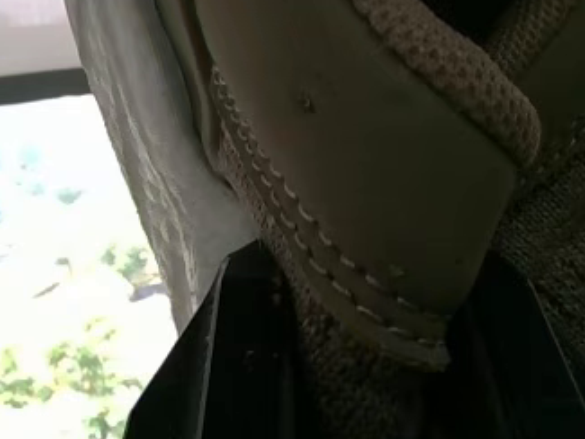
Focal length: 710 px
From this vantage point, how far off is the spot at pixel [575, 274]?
8.9 cm
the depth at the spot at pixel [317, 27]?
6.2 cm
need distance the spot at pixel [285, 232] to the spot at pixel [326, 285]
0.7 cm
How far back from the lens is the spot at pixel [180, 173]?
10.0 cm
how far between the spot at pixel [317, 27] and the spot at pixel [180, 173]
4.3 cm
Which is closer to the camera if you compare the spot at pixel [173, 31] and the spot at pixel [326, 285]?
the spot at pixel [326, 285]
